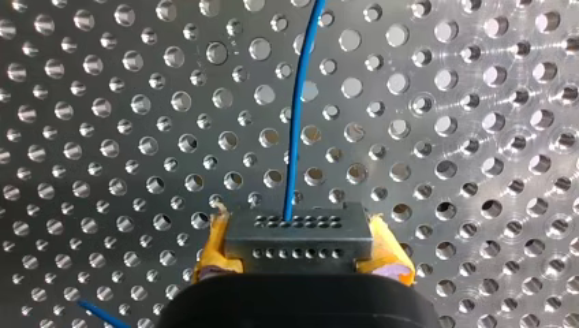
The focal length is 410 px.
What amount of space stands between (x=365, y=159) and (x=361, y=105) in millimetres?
25

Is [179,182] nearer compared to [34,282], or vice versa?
[179,182]

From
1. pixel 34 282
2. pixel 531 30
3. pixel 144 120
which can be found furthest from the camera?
pixel 34 282

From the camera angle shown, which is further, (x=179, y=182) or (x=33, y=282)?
(x=33, y=282)

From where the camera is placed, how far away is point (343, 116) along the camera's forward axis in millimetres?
188

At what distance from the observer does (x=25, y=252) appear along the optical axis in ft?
0.741

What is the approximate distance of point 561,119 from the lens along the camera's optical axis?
0.584ft

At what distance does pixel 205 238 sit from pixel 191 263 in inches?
0.65

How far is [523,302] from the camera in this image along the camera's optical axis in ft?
0.662

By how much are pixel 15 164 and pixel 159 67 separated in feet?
0.310

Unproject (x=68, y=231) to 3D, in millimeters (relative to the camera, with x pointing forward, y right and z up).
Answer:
(219, -118, -30)

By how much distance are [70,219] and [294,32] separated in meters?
0.150

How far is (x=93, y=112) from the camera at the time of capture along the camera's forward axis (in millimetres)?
201

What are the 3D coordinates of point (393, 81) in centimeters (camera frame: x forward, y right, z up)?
(18.2, 4.5, 4.2)

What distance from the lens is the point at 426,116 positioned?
0.604ft

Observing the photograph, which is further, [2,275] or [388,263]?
[2,275]

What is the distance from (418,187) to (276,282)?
0.126 m

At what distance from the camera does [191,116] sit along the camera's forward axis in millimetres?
196

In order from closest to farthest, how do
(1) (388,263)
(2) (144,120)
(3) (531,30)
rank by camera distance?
(1) (388,263), (3) (531,30), (2) (144,120)

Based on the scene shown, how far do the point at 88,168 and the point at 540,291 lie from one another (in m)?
0.231

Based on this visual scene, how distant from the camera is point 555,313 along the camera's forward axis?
201 mm

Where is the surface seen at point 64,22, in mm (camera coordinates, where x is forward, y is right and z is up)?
(191, -105, 71)

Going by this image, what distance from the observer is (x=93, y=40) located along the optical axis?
0.192m
